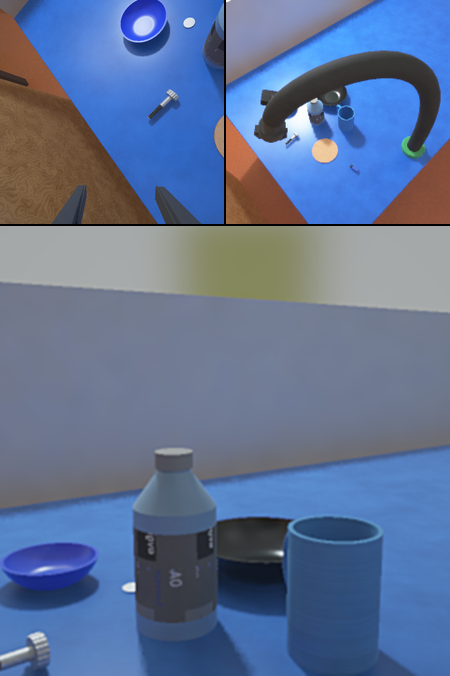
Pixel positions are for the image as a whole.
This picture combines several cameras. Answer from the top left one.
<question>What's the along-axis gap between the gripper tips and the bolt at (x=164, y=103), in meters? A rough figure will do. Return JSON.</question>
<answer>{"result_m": 0.18}</answer>
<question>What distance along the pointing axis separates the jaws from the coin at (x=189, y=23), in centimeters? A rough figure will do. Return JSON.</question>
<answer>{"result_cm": 21}</answer>
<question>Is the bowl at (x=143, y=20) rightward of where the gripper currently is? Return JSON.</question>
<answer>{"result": true}</answer>
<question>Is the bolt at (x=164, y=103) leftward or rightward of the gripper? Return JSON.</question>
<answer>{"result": "right"}</answer>
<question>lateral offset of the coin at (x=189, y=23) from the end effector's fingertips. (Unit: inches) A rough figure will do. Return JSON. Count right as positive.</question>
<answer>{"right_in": 6}</answer>
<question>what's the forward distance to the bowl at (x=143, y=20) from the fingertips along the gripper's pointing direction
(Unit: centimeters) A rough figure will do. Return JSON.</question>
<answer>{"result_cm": 24}</answer>
